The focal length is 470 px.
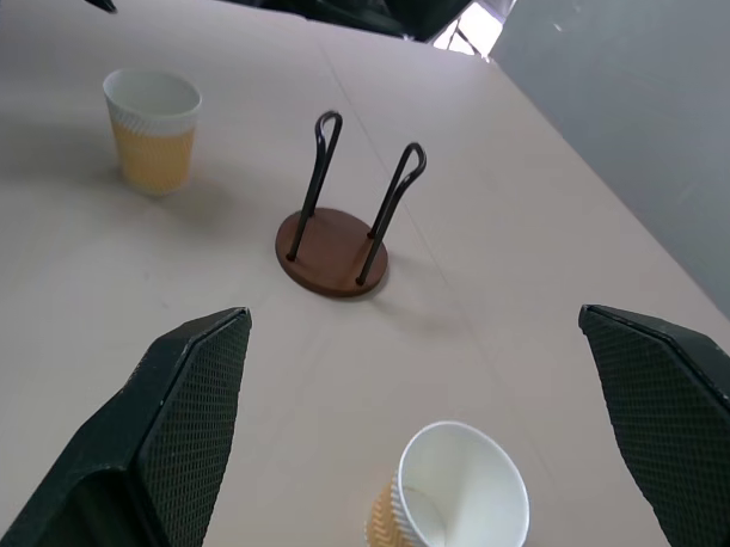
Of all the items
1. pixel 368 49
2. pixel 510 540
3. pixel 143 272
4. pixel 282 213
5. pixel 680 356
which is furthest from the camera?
pixel 368 49

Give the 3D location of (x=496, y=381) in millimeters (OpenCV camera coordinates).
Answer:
(111, 92, 400)

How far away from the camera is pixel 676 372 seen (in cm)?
7.2

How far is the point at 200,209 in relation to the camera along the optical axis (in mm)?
417

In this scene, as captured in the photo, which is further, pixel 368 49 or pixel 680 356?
pixel 368 49

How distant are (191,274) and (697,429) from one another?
355 mm

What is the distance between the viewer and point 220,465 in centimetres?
8.3

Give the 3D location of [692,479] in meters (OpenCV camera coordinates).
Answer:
(0.049, 0.031, 0.070)

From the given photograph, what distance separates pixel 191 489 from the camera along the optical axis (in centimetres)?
7.1

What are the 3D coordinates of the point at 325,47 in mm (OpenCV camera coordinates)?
(-61, -352, 730)

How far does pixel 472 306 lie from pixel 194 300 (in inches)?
9.86

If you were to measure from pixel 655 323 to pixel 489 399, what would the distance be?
32.0 centimetres

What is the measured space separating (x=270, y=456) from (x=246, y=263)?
16.2 cm

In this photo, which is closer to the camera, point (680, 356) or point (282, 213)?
point (680, 356)

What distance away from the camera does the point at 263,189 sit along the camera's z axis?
460 mm

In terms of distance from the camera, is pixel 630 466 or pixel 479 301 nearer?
pixel 630 466

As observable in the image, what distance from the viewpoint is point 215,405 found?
0.268 ft

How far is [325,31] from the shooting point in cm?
76.9

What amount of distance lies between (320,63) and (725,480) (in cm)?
71.7

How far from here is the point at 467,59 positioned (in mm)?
905

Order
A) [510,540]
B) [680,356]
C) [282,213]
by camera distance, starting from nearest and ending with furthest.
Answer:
[680,356]
[510,540]
[282,213]

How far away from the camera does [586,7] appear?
0.905m

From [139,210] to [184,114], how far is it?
9.2cm
